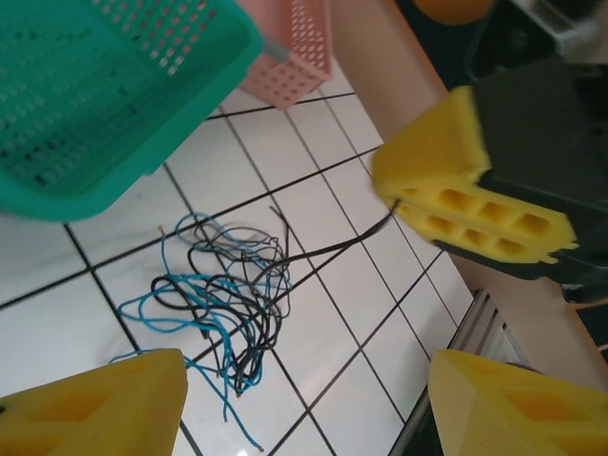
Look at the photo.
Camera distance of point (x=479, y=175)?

10.3 centimeters

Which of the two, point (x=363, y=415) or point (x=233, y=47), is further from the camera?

Point (x=363, y=415)

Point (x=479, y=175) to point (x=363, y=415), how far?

34.8 centimeters

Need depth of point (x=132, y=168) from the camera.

20.9 centimeters

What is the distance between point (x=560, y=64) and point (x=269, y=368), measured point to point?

30.3 centimeters

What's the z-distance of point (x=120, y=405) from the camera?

6.6 centimeters

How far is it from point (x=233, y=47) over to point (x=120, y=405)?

32.9 centimeters

